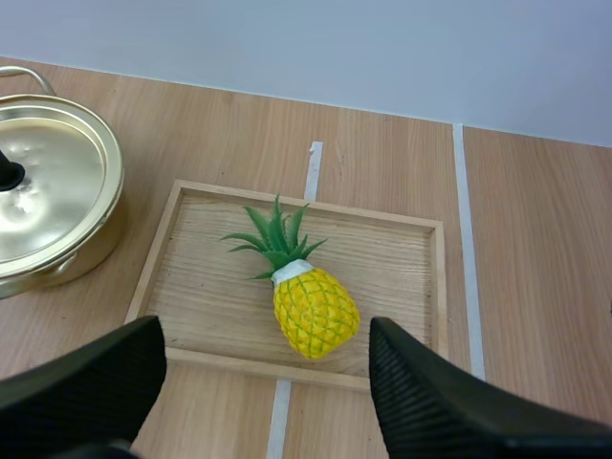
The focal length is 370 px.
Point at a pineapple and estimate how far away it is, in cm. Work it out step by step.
Position in the image: (316, 310)
Edge pixels: (258, 211), (342, 342)
Span in pixels = √((342 − 258)² + (342 − 211)²) = 156 px
True span ≈ 12.0 cm
Depth = focal length × true span ÷ span in pixels = 370 × 12.0 ÷ 156 = 28.5 cm
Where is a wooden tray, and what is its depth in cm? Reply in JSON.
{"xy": [215, 313], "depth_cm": 31.5}
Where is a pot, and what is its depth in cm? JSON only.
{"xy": [62, 207], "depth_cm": 28.0}
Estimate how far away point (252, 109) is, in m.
0.431
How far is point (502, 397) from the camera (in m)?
0.067
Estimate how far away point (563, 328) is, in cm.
34.1
